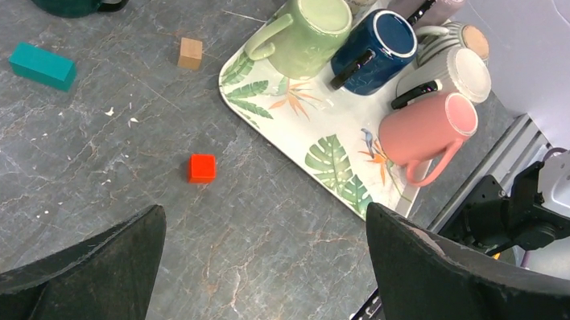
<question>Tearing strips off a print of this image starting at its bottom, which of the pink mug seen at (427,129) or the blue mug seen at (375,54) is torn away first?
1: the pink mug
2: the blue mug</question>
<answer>1</answer>
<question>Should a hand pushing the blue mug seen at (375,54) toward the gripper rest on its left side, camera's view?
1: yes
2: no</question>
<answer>2</answer>
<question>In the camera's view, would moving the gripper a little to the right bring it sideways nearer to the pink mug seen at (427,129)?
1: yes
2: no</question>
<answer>1</answer>
